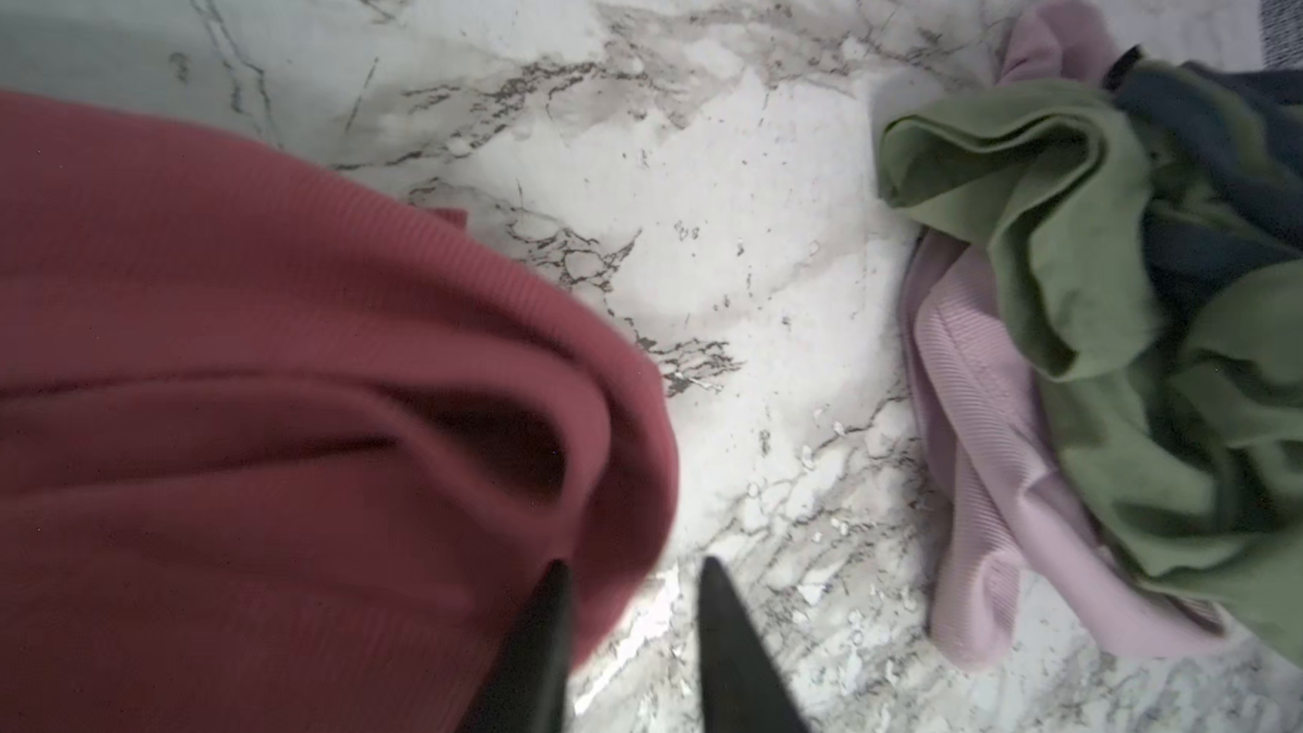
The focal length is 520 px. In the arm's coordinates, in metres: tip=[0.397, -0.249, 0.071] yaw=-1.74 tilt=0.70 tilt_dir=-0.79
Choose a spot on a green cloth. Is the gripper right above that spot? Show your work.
Green cloth: pixel (1197, 413)
Going straight down, the gripper lands at: (530, 498)
Gap right in the picture ~ 0.215 m
Gap up in the picture ~ 0.017 m
Picture right, in the arm's axes = (cos(yaw), sin(yaw)) = (cos(-1.74), sin(-1.74)) = (-0.168, -0.986)
Picture up, in the arm's axes = (-sin(yaw), cos(yaw)) = (0.986, -0.168)
Move = gap right * picture right + gap up * picture up = 0.215 * (-0.168, -0.986) + 0.017 * (0.986, -0.168) = (-0.019, -0.215) m
New position = tip + move = (0.397, -0.249) + (-0.019, -0.215) = (0.378, -0.464) m
Length of the move = sqrt((-0.019)**2 + (-0.215)**2) = 0.216 m
Lined up (within 0.02 m)? 0.216 >= 0.02, so no
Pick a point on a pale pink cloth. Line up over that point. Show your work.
Pale pink cloth: pixel (1022, 526)
Going straight down, the gripper lands at: (530, 498)
Gap right in the picture ~ 0.163 m
Gap up in the picture ~ -0.019 m
Picture right, in the arm's axes = (cos(yaw), sin(yaw)) = (cos(-1.74), sin(-1.74)) = (-0.168, -0.986)
Picture up, in the arm's axes = (-sin(yaw), cos(yaw)) = (0.986, -0.168)
Move = gap right * picture right + gap up * picture up = 0.163 * (-0.168, -0.986) + (-0.019) * (0.986, -0.168) = (-0.046, -0.158) m
New position = tip + move = (0.397, -0.249) + (-0.046, -0.158) = (0.351, -0.407) m
Length of the move = sqrt((-0.046)**2 + (-0.158)**2) = 0.165 m
Lined up before moving (within 0.02 m)? 0.165 >= 0.02, so no
